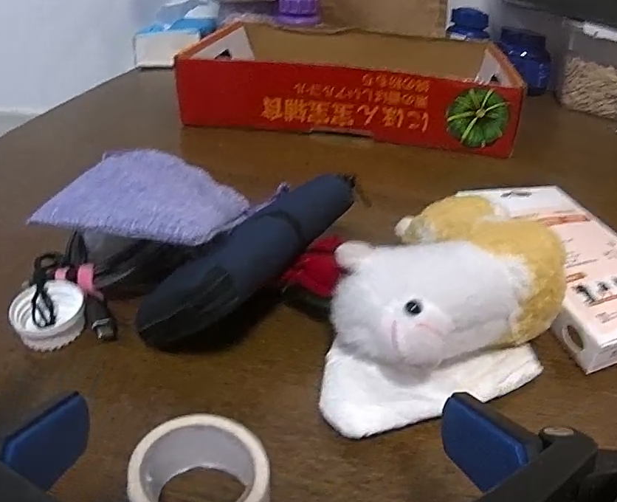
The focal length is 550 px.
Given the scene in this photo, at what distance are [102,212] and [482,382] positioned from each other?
19.2 cm

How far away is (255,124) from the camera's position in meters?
0.51

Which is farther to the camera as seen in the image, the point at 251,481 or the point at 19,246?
the point at 19,246

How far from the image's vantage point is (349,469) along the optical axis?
205 mm

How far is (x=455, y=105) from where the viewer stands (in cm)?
46.4

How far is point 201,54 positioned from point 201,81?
0.211 ft

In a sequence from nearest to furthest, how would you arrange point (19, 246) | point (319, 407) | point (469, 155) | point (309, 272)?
point (319, 407)
point (309, 272)
point (19, 246)
point (469, 155)

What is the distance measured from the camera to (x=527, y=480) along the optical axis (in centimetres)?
7.3

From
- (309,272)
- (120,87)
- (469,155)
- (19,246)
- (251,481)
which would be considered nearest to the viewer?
(251,481)

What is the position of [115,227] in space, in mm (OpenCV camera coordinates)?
(-87, -11, 239)

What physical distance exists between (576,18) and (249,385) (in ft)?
1.98

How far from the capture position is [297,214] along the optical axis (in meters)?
0.27

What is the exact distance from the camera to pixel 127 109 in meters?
0.58

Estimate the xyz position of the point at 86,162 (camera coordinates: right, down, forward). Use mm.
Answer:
(-195, -79, 453)

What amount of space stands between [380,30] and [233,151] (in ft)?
1.16

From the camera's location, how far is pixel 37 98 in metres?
1.04

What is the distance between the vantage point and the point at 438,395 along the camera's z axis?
0.733ft

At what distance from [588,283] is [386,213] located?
152 millimetres

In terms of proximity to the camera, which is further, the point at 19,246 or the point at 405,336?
the point at 19,246

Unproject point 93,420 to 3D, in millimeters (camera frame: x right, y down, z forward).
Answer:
(-93, 74, 219)

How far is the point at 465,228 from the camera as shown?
256 mm

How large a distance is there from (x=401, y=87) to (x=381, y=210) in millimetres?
143

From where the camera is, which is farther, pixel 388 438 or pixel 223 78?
pixel 223 78
